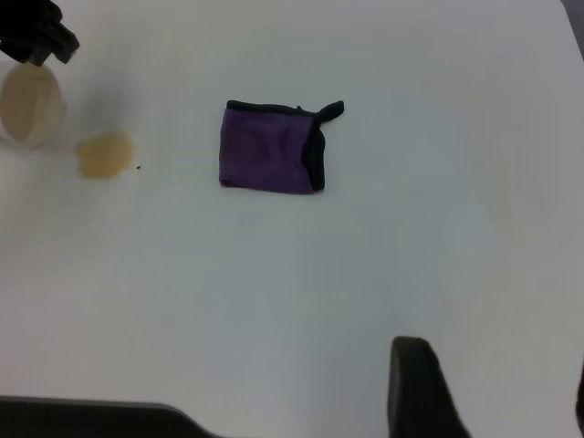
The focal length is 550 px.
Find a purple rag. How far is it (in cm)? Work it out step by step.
Location: (272, 143)
Edges: (221, 144), (324, 148)
Size in pixels = √((324 − 221)² + (148 − 144)²) = 103 px
Physical size ≈ 11.3 cm
Distance from the camera = focal length × physical size / size in pixels = 550 × 11.3 / 103 = 60.3 cm
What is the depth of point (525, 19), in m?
0.730
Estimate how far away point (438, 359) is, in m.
0.496
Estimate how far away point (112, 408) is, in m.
0.469
